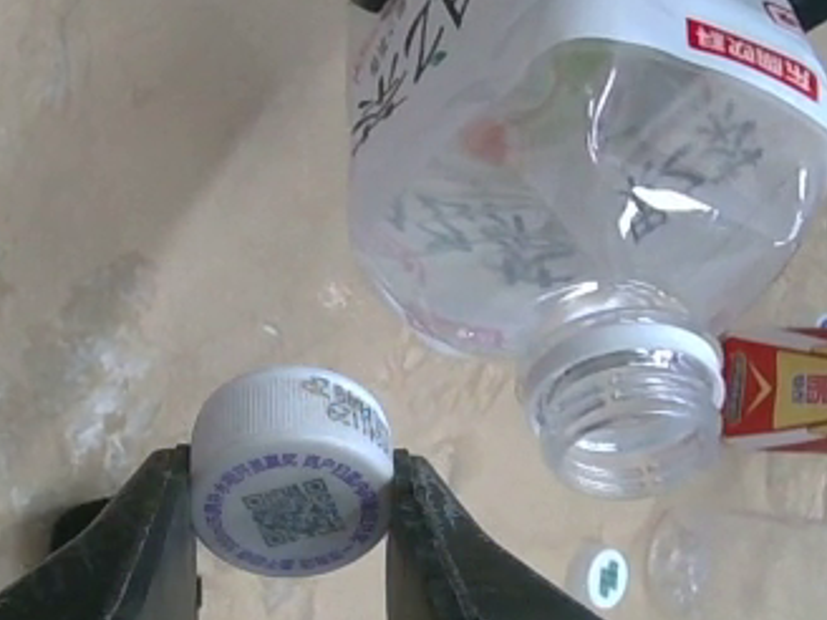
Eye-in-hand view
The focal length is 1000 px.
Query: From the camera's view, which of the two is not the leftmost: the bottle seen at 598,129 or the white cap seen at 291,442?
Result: the bottle
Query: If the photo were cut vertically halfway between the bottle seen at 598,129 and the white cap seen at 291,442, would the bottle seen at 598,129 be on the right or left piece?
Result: right
